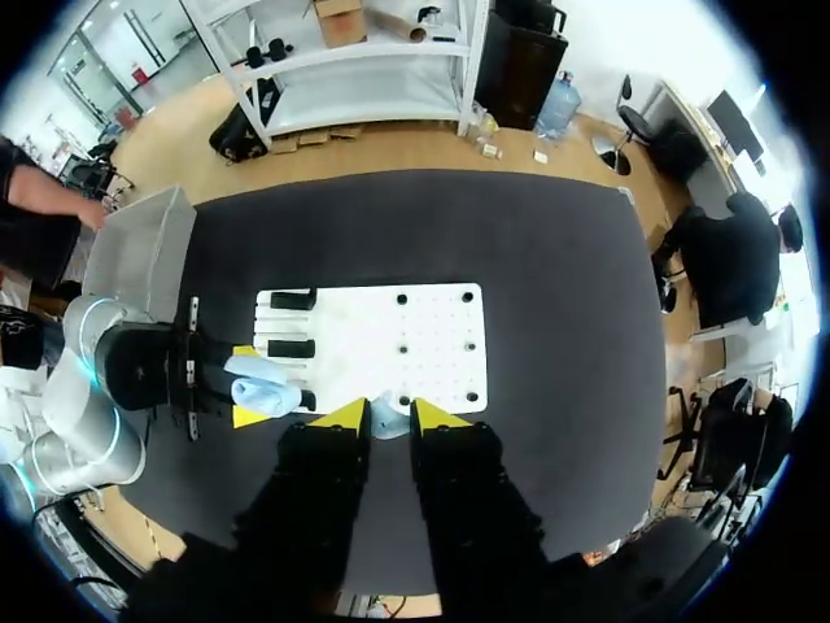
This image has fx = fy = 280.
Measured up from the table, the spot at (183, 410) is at 147 mm.
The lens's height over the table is 330 mm.
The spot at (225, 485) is 0 mm above the table.
